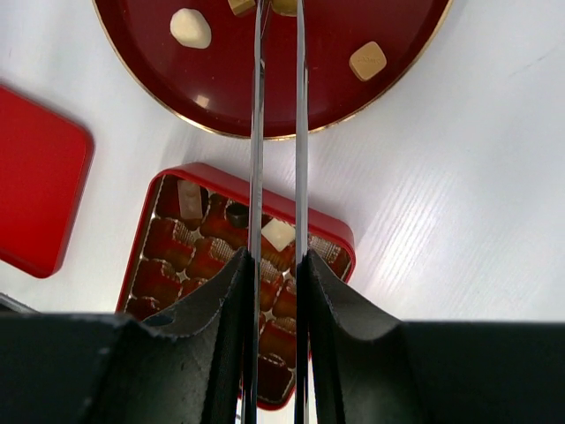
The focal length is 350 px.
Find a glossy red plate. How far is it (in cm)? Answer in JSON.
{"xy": [203, 84], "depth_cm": 31.2}
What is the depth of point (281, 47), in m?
0.29
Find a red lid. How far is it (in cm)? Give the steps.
Pixel: (46, 150)
Edge pixels: (46, 109), (46, 276)
Size in the image = 276 - 109 = 167 px
True size ≈ 18.5 cm
Distance from the camera = focal length * true size / size in the image = 350 * 18.5 / 167 = 38.8 cm
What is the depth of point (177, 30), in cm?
29.0
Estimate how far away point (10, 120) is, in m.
0.35
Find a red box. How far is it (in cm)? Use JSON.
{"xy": [199, 245], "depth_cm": 31.8}
